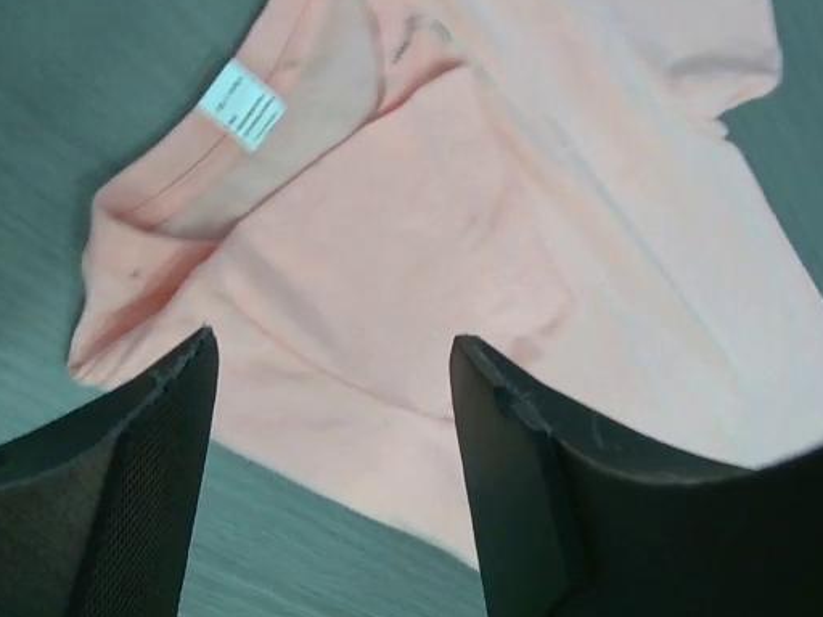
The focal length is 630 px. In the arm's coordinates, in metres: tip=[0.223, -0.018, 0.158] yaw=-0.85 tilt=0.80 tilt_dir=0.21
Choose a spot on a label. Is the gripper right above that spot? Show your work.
Label: at (235, 102)
Where the gripper would land: (187, 247)
Error right in the picture: about 0.021 m
Error up in the picture: about 0.063 m
Picture right, in the arm's axes = (cos(yaw), sin(yaw)) = (cos(-0.85), sin(-0.85)) = (0.660, -0.751)
Picture up, in the arm's axes = (-sin(yaw), cos(yaw)) = (0.751, 0.660)
Move = error right * picture right + error up * picture up = 0.021 * (0.660, -0.751) + 0.063 * (0.751, 0.660) = (0.061, 0.026) m
Goal = tip + move = (0.223, -0.018) + (0.061, 0.026) = (0.284, 0.008) m
Length of the move = sqrt(0.061^2 + 0.026^2) = 0.066 m
Lined up (within 0.02 m)? 0.066 >= 0.02, so no
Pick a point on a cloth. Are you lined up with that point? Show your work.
Cloth: at (503, 61)
Where the gripper would land: (187, 247)
Error right in the picture: about 0.170 m
Error up in the picture: about 0.089 m
Picture right, in the arm's axes = (cos(yaw), sin(yaw)) = (cos(-0.85), sin(-0.85)) = (0.660, -0.751)
Picture up, in the arm's axes = (-sin(yaw), cos(yaw)) = (0.751, 0.660)
Move = error right * picture right + error up * picture up = 0.170 * (0.660, -0.751) + 0.089 * (0.751, 0.660) = (0.179, -0.069) m
Goal = tip + move = (0.223, -0.018) + (0.179, -0.069) = (0.402, -0.087) m
Length of the move = sqrt(0.179^2 + (-0.069)^2) = 0.192 m
Lined up (within 0.02 m)? 0.192 >= 0.02, so no
